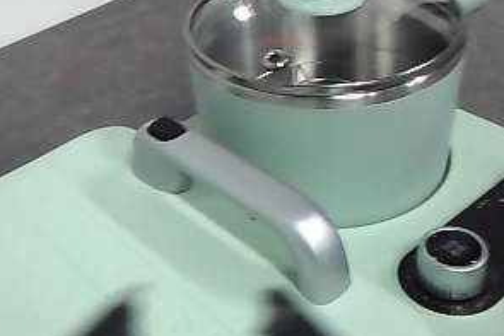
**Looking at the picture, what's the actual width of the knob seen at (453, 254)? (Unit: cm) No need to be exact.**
3 cm

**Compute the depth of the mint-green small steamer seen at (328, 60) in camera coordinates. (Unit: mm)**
432 mm

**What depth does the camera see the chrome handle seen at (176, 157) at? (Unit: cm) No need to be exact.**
39 cm

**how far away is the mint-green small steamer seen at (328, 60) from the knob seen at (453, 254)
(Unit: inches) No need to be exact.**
5 in

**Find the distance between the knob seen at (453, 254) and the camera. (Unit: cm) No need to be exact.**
38 cm

